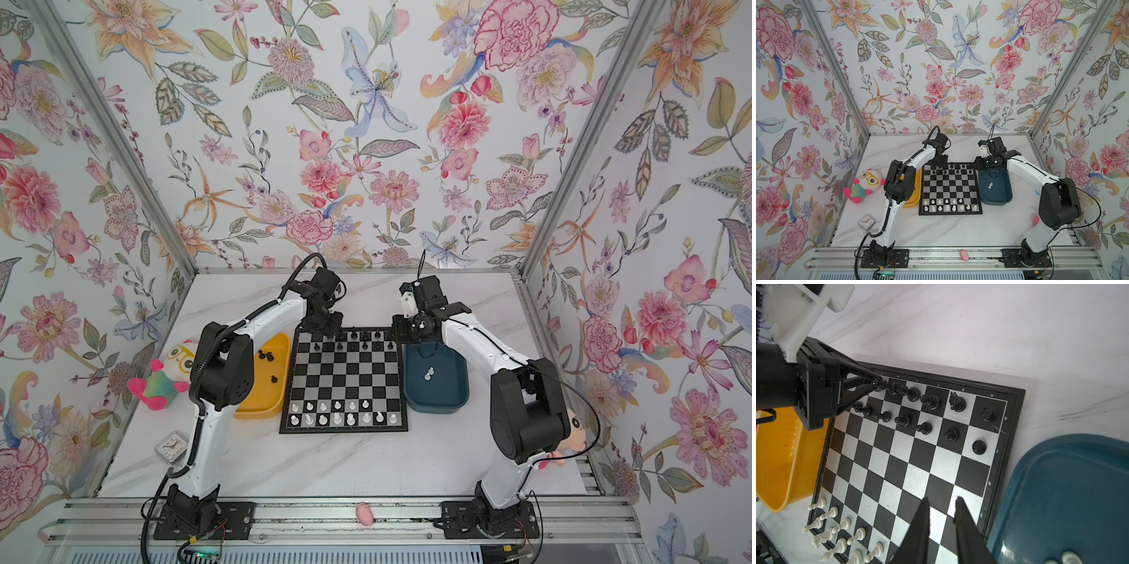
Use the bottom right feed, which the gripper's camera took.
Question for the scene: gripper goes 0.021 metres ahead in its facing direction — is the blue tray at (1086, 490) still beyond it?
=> yep
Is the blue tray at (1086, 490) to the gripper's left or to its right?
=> right
